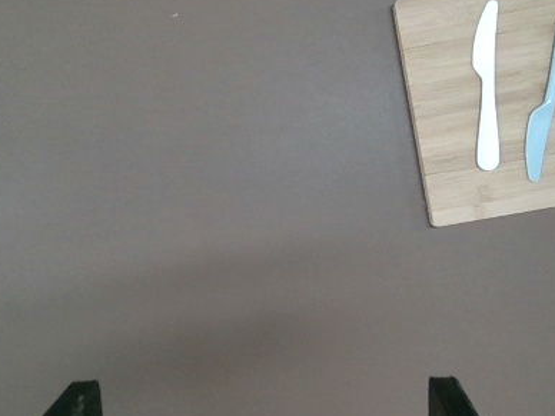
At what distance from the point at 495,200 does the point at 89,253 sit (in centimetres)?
43.6

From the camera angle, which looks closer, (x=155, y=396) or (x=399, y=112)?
(x=399, y=112)

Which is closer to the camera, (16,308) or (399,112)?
(399,112)

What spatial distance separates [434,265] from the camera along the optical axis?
23.02 inches

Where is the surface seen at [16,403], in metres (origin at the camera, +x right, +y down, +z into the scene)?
(-0.287, 0.216, 0.629)

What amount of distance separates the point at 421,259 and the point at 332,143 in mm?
155

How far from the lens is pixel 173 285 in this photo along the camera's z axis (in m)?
0.607

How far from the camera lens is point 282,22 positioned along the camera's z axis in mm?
579

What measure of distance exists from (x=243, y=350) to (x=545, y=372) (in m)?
0.324

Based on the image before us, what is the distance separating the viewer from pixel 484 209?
1.855ft

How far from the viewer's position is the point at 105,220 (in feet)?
1.993

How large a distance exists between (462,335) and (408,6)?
351 mm

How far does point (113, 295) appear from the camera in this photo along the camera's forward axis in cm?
61.2

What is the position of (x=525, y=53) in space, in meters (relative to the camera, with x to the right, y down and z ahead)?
(0.255, -0.159, 0.551)

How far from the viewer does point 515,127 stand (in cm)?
55.7

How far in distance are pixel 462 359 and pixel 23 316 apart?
1.572 ft

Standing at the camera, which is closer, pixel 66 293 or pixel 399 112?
pixel 399 112

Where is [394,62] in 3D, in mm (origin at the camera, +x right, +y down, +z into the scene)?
(123, -154, 574)

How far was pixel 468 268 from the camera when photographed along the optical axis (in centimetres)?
58.2

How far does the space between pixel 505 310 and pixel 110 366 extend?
43.1 cm

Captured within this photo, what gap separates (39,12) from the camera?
59.7 cm
